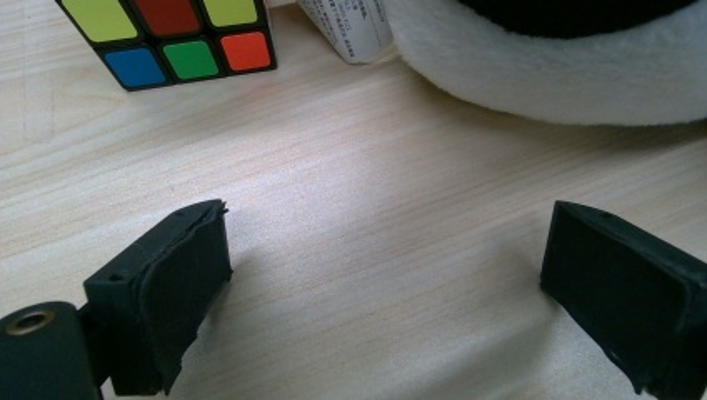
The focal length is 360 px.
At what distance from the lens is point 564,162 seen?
11.7 centimetres

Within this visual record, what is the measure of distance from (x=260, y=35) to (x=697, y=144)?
0.491 feet

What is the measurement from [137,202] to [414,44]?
0.094m

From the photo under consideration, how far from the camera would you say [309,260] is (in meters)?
0.102

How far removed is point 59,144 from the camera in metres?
0.121

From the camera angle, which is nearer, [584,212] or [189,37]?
[584,212]

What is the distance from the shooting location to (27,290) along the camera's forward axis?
9.9 centimetres

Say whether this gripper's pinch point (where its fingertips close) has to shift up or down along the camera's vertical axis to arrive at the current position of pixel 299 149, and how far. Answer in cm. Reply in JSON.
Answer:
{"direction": "up", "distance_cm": 2.4}

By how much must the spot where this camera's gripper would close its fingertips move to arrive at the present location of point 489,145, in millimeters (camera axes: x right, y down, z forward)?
(35, -26, 6)

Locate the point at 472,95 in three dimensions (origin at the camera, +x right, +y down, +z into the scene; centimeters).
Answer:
(3.3, -2.9, 9.9)

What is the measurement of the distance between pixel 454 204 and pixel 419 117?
0.034 meters

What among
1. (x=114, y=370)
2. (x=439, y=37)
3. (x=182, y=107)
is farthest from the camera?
(x=182, y=107)

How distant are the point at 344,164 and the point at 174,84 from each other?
71mm

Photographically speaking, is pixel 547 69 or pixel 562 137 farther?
pixel 562 137

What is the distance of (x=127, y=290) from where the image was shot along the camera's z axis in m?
0.057

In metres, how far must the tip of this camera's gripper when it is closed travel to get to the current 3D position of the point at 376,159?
0.021

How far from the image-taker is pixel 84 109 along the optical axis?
0.128 metres

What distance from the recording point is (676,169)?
115mm

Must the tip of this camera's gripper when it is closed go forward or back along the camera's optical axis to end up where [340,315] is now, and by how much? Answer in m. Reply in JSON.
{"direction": "back", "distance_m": 0.018}

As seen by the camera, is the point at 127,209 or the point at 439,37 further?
the point at 127,209

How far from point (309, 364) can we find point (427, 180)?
0.063 meters

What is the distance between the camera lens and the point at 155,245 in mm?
67

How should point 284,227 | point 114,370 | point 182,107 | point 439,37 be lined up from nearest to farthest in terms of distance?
1. point 114,370
2. point 439,37
3. point 284,227
4. point 182,107

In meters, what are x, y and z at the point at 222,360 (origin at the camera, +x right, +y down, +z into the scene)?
(-0.033, 0.040, 0.090)

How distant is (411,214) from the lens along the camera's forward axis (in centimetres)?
10.9

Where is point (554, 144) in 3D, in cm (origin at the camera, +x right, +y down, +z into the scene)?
(6.7, -1.9, 12.0)
